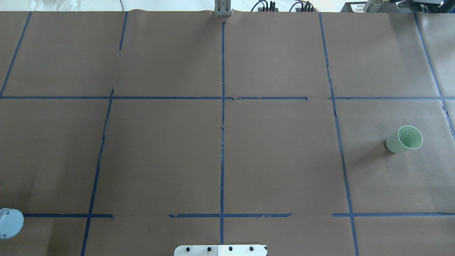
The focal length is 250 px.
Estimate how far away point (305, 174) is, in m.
0.802
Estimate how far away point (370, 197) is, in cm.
78.2
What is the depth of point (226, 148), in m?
0.830
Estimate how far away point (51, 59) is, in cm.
94.5
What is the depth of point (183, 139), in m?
0.842
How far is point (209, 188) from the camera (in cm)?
78.7
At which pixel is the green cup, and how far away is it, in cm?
(408, 137), 80.7 cm
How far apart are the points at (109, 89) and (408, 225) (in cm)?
108.0
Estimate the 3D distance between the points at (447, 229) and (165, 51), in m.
1.116
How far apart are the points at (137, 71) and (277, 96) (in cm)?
53.1
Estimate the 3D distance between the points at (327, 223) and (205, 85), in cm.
60.9
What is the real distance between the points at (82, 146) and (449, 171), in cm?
121.1
